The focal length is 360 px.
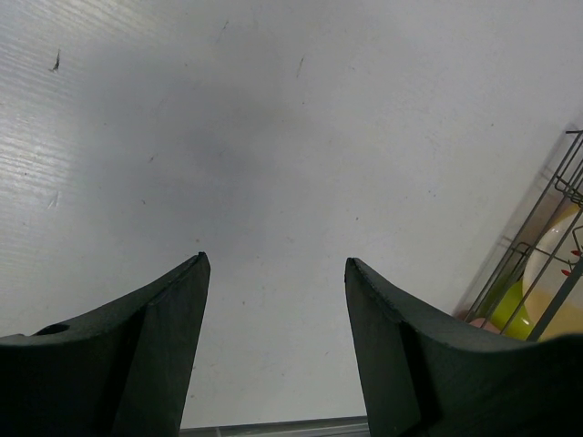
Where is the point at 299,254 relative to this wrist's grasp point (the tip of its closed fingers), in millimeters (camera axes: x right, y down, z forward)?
(15, 15, 199)

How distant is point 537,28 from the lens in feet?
1.223

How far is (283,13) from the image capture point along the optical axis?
0.259 meters

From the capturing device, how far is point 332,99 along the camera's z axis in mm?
304

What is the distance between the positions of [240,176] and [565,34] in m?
0.400

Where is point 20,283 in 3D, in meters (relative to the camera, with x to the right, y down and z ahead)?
(-0.195, 0.045, 0.255)

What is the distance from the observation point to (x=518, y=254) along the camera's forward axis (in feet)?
1.706

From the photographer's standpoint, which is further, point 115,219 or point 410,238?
point 410,238

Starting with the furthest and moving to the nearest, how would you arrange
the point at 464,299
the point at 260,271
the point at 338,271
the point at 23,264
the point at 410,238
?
the point at 464,299, the point at 410,238, the point at 338,271, the point at 260,271, the point at 23,264

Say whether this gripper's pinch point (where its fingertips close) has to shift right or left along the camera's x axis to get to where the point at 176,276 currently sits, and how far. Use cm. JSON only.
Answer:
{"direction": "left", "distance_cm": 3.2}

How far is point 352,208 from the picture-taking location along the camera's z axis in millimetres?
359

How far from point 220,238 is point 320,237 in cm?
10.0

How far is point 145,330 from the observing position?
87 mm

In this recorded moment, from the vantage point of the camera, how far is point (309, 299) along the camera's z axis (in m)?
0.381

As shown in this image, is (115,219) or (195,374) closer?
(115,219)

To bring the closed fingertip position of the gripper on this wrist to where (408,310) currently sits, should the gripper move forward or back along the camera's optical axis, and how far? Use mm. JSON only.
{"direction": "back", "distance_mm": 61}

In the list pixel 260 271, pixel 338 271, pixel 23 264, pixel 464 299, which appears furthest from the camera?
pixel 464 299

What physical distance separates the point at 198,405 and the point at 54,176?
0.275 meters

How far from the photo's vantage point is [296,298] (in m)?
0.371

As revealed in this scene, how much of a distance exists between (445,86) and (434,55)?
0.036 meters

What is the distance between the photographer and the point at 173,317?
107 mm

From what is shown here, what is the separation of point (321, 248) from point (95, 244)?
0.658ft

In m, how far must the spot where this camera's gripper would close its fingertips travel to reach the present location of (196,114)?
0.160

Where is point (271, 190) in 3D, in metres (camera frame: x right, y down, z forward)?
(-0.017, -0.026, 0.310)

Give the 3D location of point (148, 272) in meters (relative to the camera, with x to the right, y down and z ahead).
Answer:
(-0.117, 0.043, 0.294)

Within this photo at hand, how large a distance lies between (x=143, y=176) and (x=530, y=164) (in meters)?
0.468

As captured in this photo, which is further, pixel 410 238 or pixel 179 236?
pixel 410 238
